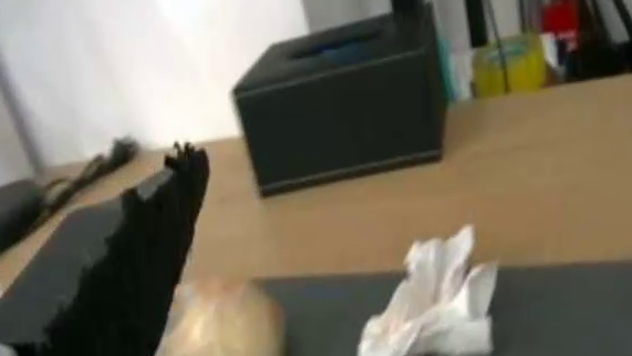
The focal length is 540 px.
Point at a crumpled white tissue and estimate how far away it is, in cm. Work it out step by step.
Pixel: (431, 316)
Endpoints: (357, 354), (497, 271)
Size in the image = √((497 - 357)² + (354 - 271)²) = 163 px
Real size ≈ 9.8 cm
Depth = focal length × real size / size in the image = 540 × 9.8 / 163 = 32.5 cm
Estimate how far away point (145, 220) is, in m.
0.097
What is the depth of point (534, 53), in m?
0.898
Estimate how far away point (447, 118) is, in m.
0.603
